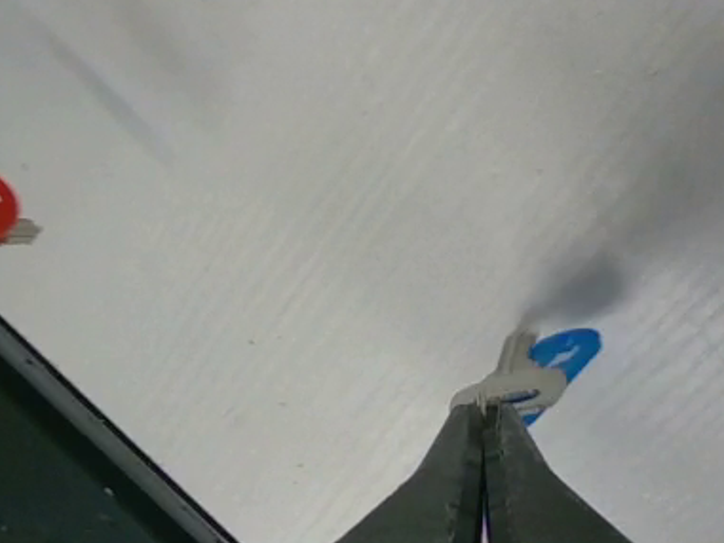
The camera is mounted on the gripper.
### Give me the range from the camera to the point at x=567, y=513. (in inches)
Looks like 3.5 inches.

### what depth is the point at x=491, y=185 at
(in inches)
Close to 7.8 inches.

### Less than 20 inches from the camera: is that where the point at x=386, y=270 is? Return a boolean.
true

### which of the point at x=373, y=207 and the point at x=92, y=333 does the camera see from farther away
That's the point at x=92, y=333.

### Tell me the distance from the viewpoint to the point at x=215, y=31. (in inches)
8.8 inches or so.

